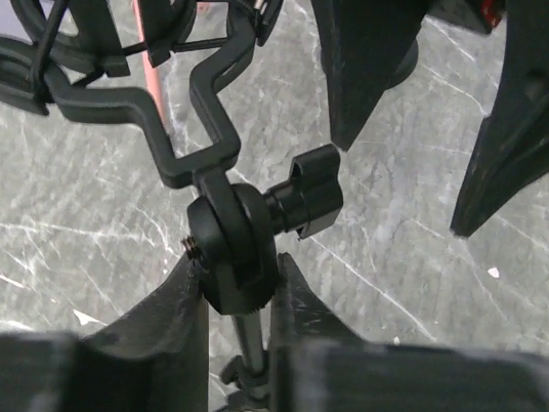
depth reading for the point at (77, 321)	430 mm
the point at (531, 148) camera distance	161 mm
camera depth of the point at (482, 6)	175 mm
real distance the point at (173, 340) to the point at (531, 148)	147 mm
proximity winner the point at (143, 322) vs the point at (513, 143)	the point at (143, 322)
